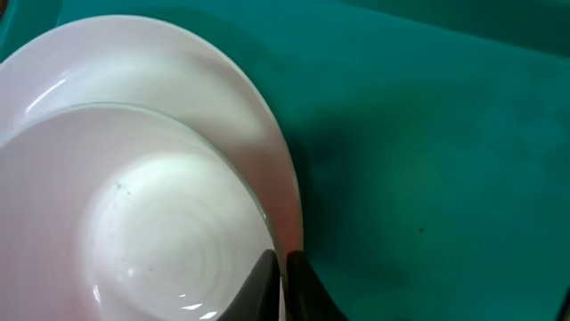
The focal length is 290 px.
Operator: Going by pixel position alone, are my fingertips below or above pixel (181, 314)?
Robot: above
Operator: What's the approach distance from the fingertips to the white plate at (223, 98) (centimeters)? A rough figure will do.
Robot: 5 cm
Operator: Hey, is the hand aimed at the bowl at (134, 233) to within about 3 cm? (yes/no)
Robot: no
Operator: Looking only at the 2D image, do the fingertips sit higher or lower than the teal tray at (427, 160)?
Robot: lower
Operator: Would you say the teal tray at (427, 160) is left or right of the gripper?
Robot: right
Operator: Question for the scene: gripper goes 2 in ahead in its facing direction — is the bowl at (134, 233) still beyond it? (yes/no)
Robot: no
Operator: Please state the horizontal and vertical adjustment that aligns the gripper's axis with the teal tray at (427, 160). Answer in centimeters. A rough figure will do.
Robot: 6 cm right, 2 cm up
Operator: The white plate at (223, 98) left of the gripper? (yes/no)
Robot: yes
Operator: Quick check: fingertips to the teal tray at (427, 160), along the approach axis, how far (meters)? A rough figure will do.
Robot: 0.03 m
